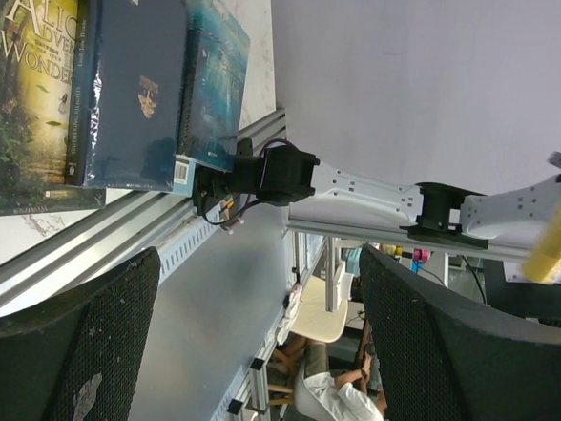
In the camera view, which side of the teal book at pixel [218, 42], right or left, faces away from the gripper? Left
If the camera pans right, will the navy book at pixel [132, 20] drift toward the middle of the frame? No
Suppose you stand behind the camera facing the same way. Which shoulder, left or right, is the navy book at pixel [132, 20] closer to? Left
